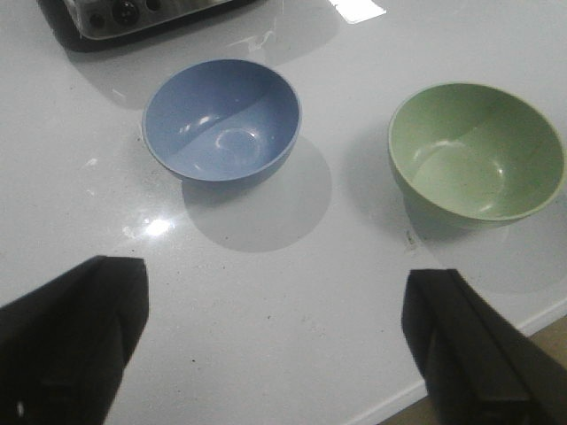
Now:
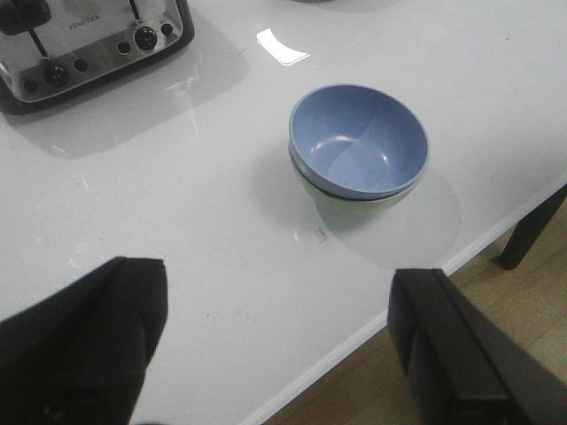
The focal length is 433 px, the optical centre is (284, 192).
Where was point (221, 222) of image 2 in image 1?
[293, 208]
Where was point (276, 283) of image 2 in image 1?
[351, 292]
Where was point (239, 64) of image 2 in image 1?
[328, 21]
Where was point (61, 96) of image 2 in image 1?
[128, 36]
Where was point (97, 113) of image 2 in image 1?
[164, 60]
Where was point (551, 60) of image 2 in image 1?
out of view
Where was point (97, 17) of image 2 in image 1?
out of view
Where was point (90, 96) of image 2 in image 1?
[159, 40]
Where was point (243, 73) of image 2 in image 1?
[331, 33]
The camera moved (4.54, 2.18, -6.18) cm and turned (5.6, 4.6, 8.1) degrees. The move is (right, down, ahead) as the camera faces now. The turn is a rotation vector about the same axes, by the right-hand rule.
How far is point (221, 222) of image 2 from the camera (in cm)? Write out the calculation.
In image 1: (293, 208)
Lens distortion: small
Corrected for the turn = (293, 208) rotated by (-5.6, -4.6, -8.1) degrees = (263, 252)
Parallax in x = 263 - 221 = 42 px
Pixels from centre = 263 - 284 = -21 px
Depth = (focal length · move right - pixels from centre · move ahead) / parallax = (433 · 4.54 - (-21) · (-6.18)) / 42 = (1965.82 - 129.78) / 42 = 1836.04 / 42 = 43.7 cm
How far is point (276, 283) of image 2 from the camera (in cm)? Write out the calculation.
In image 1: (351, 292)
Lens distortion: small
Corrected for the turn = (351, 292) rotated by (-5.6, -4.6, -8.1) degrees = (334, 328)
Parallax in x = 334 - 276 = 58 px
Pixels from centre = 334 - 284 = 50 px
Depth = (focal length · move right - pixels from centre · move ahead) / parallax = (433 · 4.54 - 50 · (-6.18)) / 58 = (1965.82 - (-309)) / 58 = 2274.82 / 58 = 39.2 cm
